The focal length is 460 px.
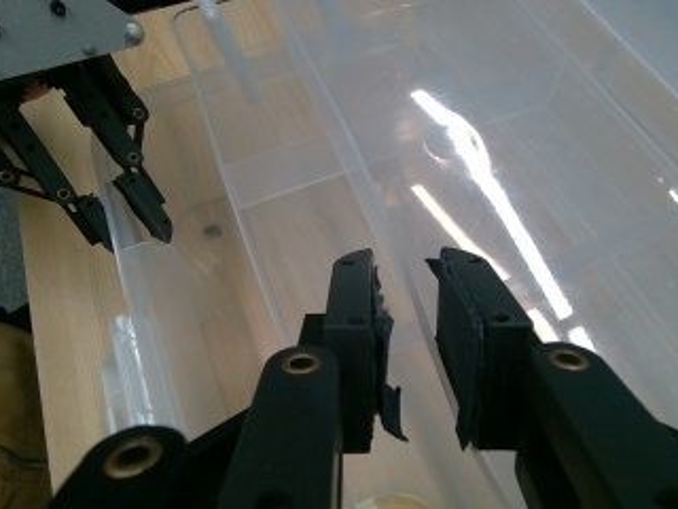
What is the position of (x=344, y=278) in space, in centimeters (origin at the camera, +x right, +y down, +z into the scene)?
(0.1, 0.5, 9.2)

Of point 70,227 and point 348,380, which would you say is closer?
point 348,380

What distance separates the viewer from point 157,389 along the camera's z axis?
0.197 m

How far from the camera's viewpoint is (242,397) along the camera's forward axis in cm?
28.6

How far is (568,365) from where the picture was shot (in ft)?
0.216

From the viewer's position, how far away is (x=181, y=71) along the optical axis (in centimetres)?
42.5

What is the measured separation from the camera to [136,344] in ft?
0.660

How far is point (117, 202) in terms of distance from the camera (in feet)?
0.804

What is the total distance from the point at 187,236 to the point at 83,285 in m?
0.076

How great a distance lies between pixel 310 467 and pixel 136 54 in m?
0.479

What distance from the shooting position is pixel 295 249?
1.071ft

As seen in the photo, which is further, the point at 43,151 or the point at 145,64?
the point at 145,64

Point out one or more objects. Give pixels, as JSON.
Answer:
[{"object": "clear box floor", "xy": [579, 191]}]

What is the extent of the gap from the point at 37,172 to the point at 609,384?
0.241 m

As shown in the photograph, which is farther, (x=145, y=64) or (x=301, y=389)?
(x=145, y=64)

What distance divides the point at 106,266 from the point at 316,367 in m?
0.312

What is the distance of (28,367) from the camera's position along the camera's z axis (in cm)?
31.3

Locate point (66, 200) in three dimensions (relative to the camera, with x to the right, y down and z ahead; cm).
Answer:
(-12.8, -2.5, 22.4)
